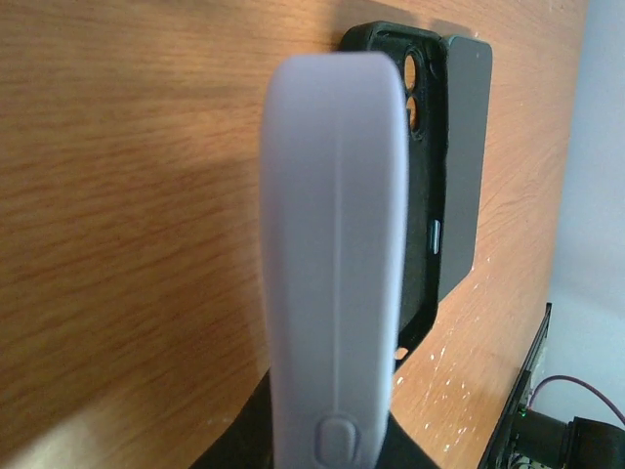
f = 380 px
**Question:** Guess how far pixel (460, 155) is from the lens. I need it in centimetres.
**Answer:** 20.9 centimetres or so.

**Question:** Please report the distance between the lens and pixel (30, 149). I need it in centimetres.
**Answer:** It's 6.9 centimetres away.

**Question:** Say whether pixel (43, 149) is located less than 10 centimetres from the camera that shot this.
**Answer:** Yes.

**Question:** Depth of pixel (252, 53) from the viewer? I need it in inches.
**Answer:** Maybe 4.1 inches.

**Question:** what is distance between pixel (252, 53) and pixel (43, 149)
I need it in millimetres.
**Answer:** approx 59 millimetres

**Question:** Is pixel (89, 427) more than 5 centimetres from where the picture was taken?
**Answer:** Yes.

